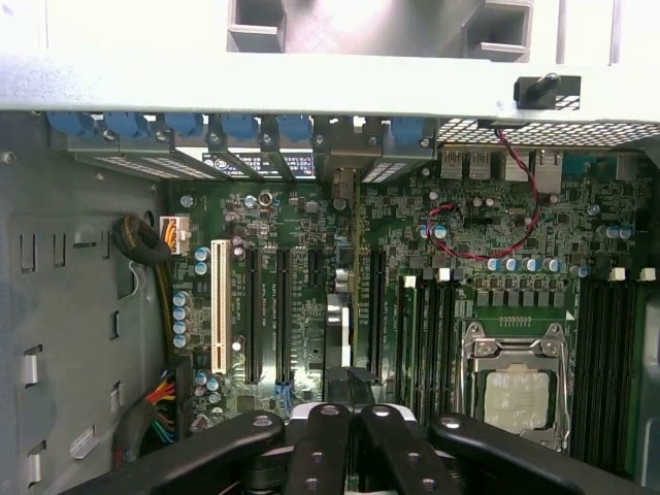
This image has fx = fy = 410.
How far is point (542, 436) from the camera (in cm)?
27.7
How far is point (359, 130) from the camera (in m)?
0.155
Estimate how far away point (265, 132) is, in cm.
15.6
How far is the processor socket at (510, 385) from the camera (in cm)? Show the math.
Physical span: about 7.4 cm
Endpoints: (459, 385), (566, 386)
Span in pixels = sqrt((566 - 459)^2 + (386 - 385)^2) = 107 px
Distance from the camera = focal length * physical span / span in pixels = 410 * 7.4 / 107 = 28.4 cm
